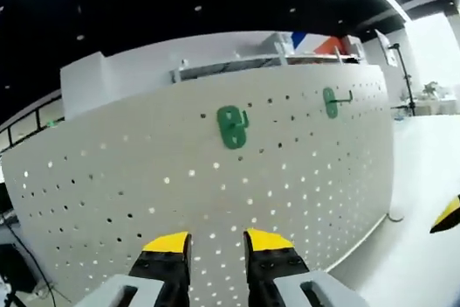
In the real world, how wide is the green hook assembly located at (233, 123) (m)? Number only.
0.031
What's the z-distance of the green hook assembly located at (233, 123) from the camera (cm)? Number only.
18.8
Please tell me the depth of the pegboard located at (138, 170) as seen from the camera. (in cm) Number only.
17.0
